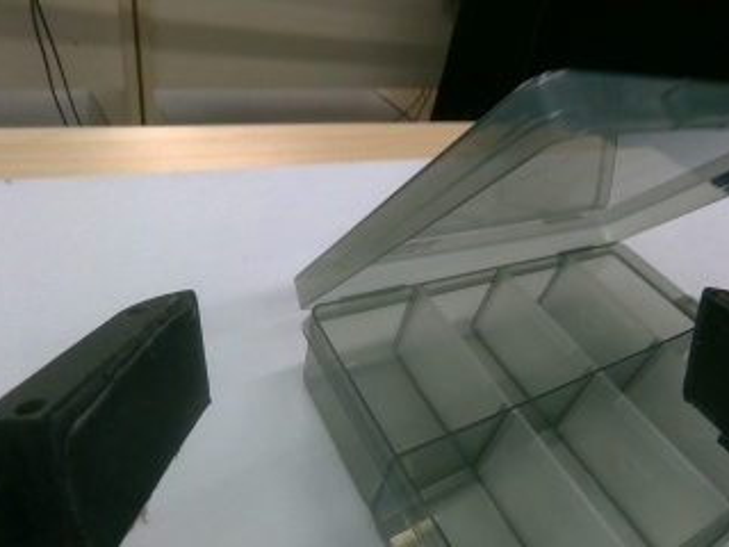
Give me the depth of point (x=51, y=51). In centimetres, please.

117.4 cm.

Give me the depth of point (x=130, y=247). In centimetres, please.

25.0 cm.

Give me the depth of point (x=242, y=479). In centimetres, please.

17.4 cm.

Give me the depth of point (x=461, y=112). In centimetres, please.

141.1 cm.

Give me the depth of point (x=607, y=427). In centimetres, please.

19.1 cm.

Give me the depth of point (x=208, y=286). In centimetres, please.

24.1 cm.

